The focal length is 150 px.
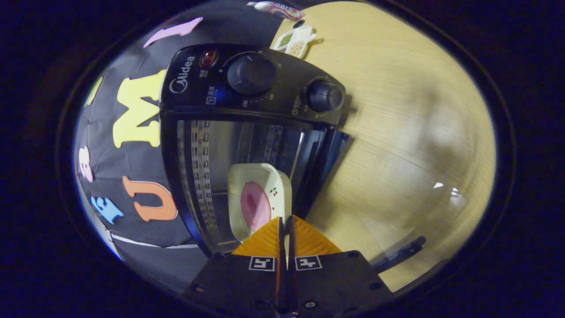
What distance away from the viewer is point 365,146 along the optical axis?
14.9 centimetres

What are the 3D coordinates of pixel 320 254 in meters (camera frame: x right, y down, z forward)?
(0.025, 0.070, 0.072)

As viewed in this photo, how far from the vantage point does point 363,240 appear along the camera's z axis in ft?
0.465

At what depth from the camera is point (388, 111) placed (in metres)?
0.117

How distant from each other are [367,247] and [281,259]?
148 mm

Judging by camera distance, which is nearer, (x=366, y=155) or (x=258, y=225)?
(x=366, y=155)

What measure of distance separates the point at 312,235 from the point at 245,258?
0.060m

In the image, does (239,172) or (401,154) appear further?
(239,172)

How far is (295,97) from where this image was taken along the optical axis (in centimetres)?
11.4

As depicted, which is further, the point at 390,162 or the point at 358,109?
the point at 358,109

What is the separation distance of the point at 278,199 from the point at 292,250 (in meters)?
0.073

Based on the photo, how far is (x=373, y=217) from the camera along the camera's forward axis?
0.136 meters

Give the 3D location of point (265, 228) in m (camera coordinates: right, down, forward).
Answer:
(-0.017, 0.070, 0.117)

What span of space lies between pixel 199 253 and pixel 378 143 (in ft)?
2.238

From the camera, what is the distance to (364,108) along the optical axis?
14.2 cm

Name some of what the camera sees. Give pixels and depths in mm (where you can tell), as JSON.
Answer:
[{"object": "white plate", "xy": [265, 176], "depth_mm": 168}, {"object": "door handle", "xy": [399, 254]}]

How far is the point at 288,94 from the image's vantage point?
109 mm

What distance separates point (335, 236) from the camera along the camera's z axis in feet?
0.594
